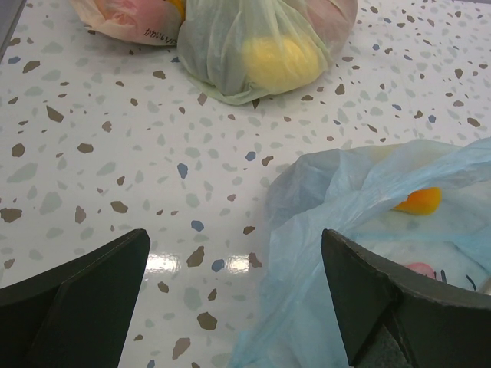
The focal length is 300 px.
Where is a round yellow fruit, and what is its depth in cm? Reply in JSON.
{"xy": [281, 64], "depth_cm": 35.2}
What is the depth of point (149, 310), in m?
0.302
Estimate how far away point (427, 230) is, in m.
0.375
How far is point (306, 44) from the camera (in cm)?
37.2
